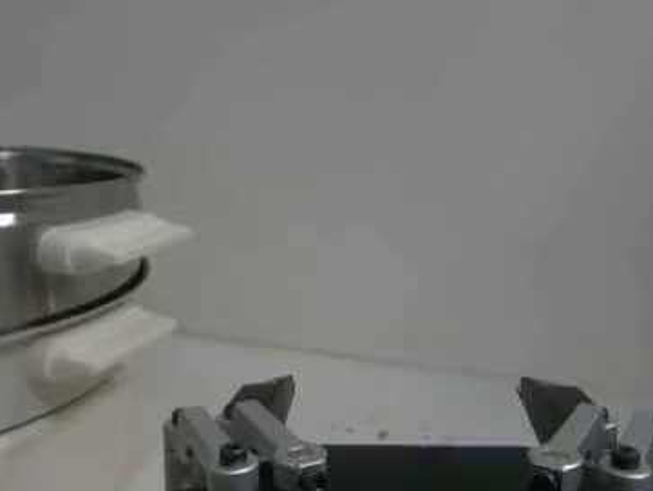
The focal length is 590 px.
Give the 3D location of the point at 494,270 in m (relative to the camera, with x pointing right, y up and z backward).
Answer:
(0.179, -0.027, -0.613)

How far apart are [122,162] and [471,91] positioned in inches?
13.08

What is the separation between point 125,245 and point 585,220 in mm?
446

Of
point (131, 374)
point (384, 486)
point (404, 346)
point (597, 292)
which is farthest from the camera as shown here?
point (404, 346)

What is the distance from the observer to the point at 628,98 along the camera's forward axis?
0.55 meters

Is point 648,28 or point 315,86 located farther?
point 315,86

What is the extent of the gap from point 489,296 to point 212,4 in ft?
1.39

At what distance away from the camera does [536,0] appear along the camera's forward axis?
54.7 centimetres

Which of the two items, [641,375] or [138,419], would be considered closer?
[138,419]

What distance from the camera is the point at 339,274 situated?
2.157 feet

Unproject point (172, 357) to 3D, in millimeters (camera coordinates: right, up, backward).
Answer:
(-162, -120, -650)

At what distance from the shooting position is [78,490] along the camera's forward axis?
379mm

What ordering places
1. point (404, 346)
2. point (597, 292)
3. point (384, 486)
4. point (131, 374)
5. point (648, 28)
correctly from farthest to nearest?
point (404, 346)
point (597, 292)
point (648, 28)
point (131, 374)
point (384, 486)

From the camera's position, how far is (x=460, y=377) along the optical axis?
0.64 meters

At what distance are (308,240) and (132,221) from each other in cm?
30.9

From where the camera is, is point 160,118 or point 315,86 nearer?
point 315,86

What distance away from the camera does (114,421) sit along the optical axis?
40.9 cm

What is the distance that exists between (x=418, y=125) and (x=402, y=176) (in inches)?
2.15

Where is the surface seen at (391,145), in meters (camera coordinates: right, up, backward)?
(0.069, 0.103, -0.614)

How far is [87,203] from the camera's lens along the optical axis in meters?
0.34

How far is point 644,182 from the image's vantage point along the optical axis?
0.56 metres

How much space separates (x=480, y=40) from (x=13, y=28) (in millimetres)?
517

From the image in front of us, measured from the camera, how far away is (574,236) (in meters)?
0.58
